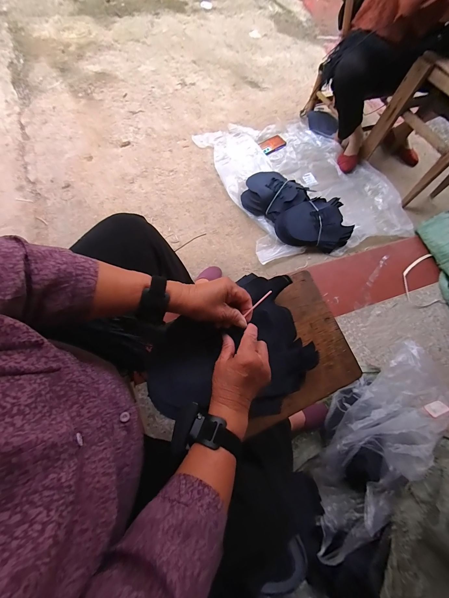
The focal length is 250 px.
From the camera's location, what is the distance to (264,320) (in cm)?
43.9

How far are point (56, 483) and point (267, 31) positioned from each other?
91.33 inches

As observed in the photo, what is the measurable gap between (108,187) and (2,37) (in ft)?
3.990

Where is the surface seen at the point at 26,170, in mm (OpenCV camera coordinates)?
(-849, -548, 1072)

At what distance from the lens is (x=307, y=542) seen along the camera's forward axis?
0.699 metres

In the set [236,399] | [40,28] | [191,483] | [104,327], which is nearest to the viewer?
[191,483]

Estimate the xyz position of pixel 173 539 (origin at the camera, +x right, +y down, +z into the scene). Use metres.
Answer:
(-0.047, 0.223, 0.233)

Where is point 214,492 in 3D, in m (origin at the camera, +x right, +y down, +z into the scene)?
(-0.010, 0.212, 0.274)

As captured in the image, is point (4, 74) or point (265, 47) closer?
point (4, 74)

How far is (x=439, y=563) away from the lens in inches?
25.89

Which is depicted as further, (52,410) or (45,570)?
(52,410)

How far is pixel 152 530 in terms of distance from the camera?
236 mm

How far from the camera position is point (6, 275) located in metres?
0.250

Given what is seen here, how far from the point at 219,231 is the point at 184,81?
38.01 inches

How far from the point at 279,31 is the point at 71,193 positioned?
5.407 ft

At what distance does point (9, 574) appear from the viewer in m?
0.140

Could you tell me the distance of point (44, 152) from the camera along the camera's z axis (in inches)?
44.18

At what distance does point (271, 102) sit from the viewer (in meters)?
1.356

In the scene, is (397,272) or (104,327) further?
(397,272)

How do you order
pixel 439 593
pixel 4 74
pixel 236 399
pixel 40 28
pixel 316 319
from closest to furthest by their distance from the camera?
pixel 236 399 < pixel 316 319 < pixel 439 593 < pixel 4 74 < pixel 40 28

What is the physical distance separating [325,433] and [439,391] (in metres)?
0.343

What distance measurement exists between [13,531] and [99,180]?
3.956 feet

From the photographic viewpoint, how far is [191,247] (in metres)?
0.988
